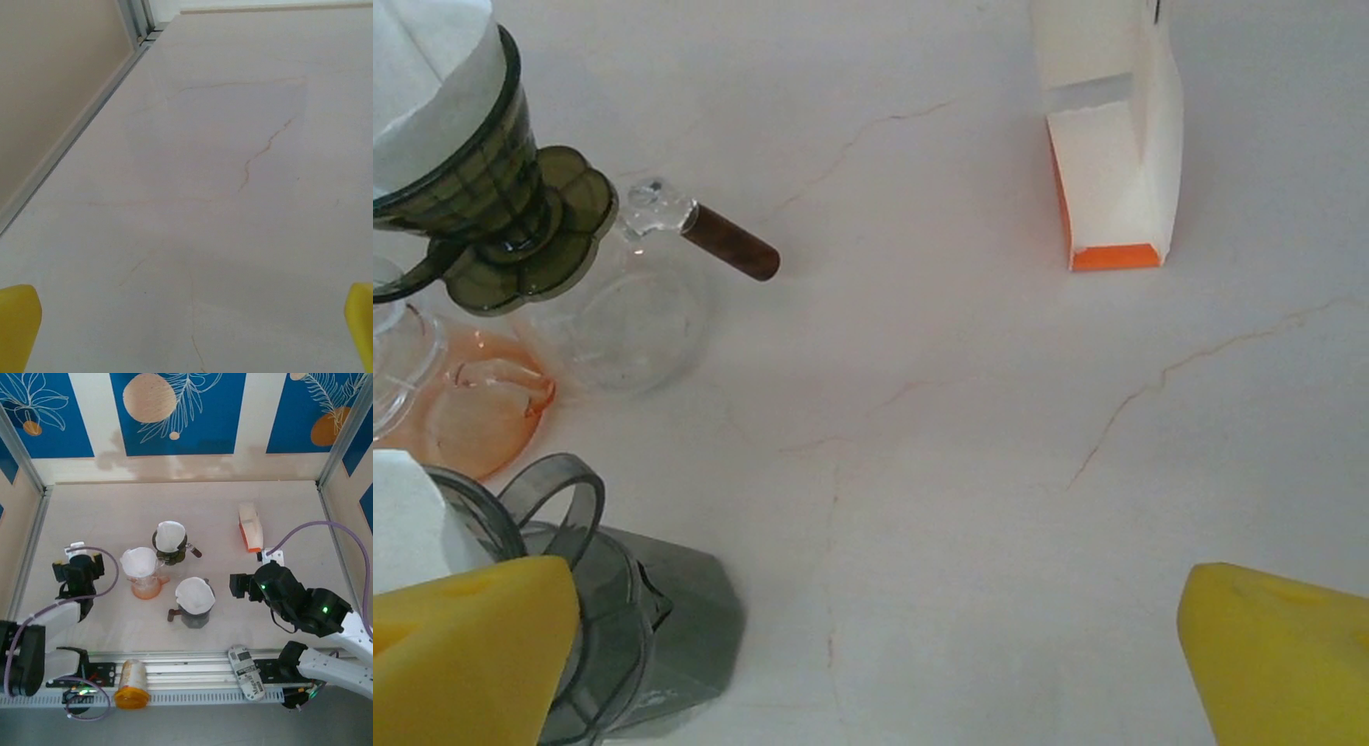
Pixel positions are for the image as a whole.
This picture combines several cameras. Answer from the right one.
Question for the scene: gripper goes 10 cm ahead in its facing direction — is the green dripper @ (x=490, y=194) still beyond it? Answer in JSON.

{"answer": true}

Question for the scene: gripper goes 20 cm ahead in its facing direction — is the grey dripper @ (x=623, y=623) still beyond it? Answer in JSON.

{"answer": false}

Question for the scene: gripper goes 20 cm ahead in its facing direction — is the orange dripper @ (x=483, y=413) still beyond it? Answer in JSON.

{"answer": true}

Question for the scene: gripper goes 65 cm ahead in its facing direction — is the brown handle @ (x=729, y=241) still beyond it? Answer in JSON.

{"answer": false}

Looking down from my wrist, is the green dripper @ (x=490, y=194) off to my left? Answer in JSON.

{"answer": true}

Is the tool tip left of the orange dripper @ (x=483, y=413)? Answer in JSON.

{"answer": false}

